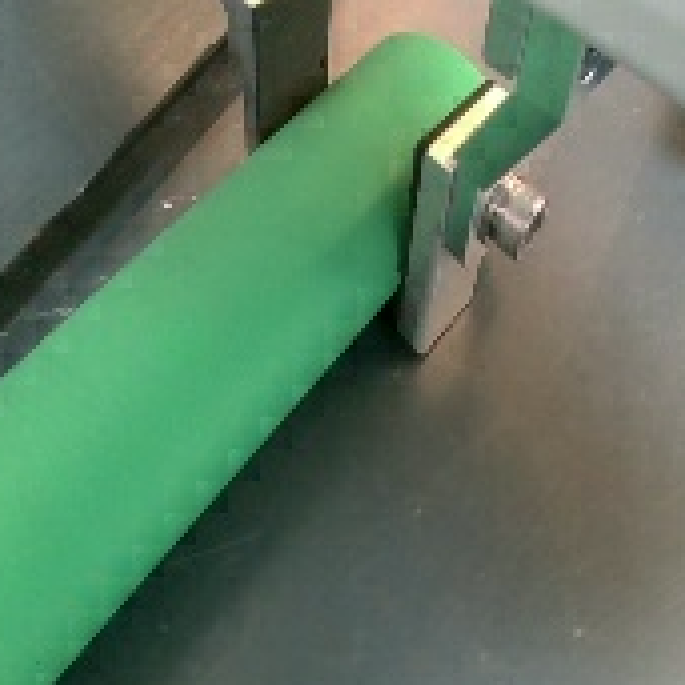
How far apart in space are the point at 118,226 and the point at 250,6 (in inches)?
2.37

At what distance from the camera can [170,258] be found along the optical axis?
11.0 cm

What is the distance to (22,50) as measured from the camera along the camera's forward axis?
0.147 m

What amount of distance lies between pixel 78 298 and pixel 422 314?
0.270 ft

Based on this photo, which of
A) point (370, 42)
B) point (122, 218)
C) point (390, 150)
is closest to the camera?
point (390, 150)

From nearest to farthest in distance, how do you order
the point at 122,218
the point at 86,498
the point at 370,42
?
1. the point at 86,498
2. the point at 122,218
3. the point at 370,42

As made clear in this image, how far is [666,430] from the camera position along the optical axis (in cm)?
13.1

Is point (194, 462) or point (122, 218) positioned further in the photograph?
point (122, 218)

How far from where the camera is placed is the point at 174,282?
107 millimetres

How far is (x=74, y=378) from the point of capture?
0.097 meters

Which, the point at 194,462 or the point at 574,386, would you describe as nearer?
the point at 194,462

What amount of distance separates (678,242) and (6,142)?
0.162m

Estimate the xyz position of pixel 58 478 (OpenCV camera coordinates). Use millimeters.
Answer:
(-43, 15, 92)

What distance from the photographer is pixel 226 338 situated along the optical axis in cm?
10.6

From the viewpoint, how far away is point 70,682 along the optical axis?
106mm

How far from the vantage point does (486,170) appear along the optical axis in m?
0.108

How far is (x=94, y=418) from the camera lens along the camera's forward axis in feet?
0.313

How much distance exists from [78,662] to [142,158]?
0.102 m

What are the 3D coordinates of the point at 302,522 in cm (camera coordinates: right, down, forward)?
(-0.8, 2.6, 12.1)

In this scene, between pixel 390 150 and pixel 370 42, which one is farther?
pixel 370 42

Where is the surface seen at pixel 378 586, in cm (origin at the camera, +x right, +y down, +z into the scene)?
(0.7, 3.4, 11.5)

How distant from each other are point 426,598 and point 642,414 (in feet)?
0.183

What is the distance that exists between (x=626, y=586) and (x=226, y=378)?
3.04 inches
